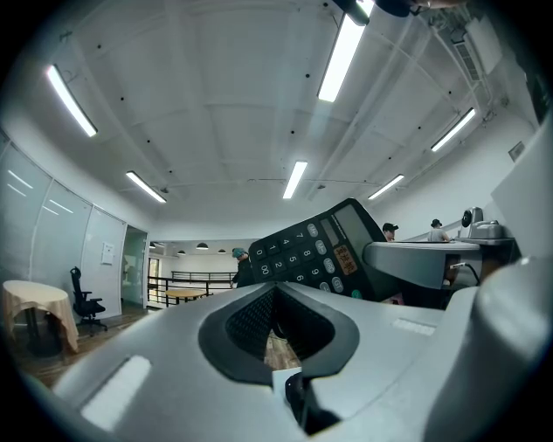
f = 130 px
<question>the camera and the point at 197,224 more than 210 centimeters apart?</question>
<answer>yes</answer>
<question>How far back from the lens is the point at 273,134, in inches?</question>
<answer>88.5 inches</answer>
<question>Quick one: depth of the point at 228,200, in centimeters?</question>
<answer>403.7 centimeters</answer>
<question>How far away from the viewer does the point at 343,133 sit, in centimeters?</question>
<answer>218.4 centimeters</answer>
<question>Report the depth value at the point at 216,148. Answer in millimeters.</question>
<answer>2423 millimeters</answer>
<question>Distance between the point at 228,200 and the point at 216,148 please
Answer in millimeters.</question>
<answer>1861 millimeters</answer>
